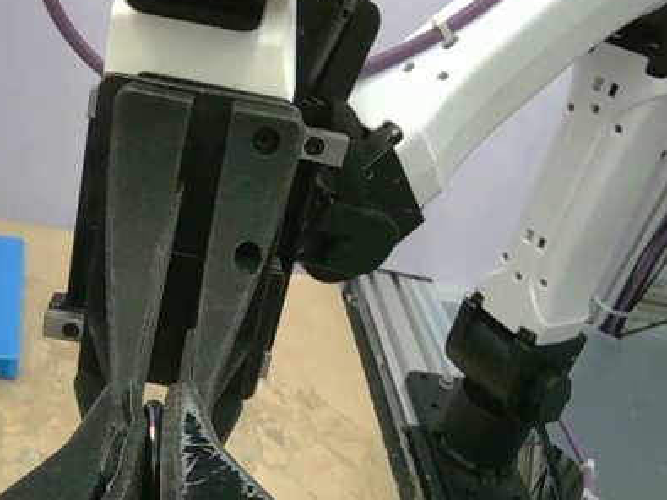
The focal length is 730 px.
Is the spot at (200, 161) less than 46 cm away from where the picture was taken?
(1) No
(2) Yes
2
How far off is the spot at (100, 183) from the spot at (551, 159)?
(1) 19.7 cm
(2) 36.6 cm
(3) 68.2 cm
2
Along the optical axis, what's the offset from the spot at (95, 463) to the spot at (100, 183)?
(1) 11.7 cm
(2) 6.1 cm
1
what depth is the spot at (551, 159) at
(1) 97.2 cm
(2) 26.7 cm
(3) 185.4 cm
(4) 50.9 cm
4
